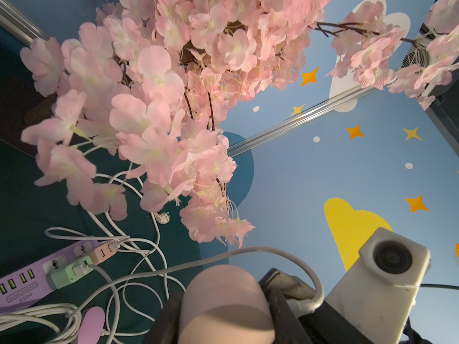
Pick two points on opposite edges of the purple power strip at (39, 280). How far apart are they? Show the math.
True size ≈ 4.6 cm
Edges: (32, 264), (46, 295)
Size in pixels = sqrt((46 - 32)^2 + (295 - 264)^2) = 34 px
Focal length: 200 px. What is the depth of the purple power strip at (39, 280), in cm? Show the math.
Distance = focal length * true size / size in pixels = 200 * 4.6 / 34 = 27.1 cm
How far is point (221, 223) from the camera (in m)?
0.232
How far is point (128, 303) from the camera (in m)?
0.430
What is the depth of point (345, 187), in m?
0.705
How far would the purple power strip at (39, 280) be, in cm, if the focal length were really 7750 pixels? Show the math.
Distance = focal length * true size / size in pixels = 7750 * 4.6 / 34 = 1048.5 cm
